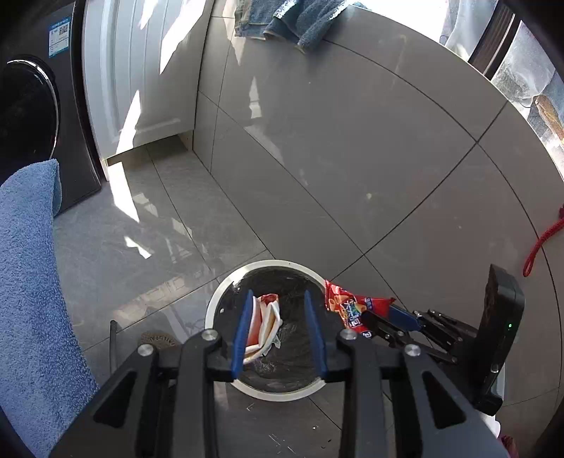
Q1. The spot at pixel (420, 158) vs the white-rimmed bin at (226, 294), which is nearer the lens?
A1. spot at pixel (420, 158)

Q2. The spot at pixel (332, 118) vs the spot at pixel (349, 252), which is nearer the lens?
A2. spot at pixel (332, 118)

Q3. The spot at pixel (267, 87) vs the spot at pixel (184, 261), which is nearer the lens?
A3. spot at pixel (267, 87)

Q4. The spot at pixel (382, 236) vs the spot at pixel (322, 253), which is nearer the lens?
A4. spot at pixel (382, 236)

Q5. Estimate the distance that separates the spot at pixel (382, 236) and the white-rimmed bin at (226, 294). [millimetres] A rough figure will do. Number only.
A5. 292

